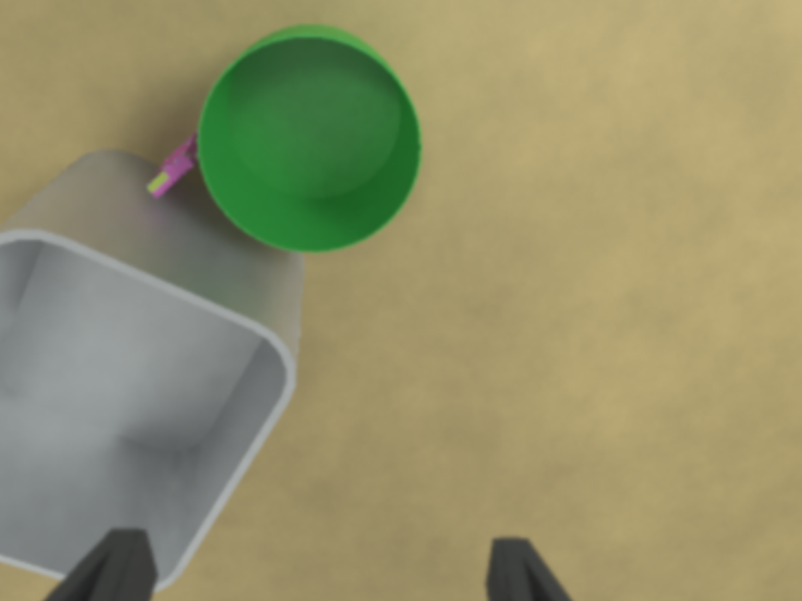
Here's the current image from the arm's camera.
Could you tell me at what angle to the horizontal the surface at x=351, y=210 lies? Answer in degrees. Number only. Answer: 87
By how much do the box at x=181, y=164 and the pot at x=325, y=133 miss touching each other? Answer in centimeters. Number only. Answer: 0.8
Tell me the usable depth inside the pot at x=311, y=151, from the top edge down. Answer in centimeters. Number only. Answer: 7.1
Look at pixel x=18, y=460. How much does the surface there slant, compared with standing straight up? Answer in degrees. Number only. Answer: 0
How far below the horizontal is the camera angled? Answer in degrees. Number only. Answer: 61
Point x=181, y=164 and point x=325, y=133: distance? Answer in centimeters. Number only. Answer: 8.9
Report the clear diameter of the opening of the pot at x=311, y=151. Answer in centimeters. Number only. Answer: 10.5
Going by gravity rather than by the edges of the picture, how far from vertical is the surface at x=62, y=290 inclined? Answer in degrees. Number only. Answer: 90
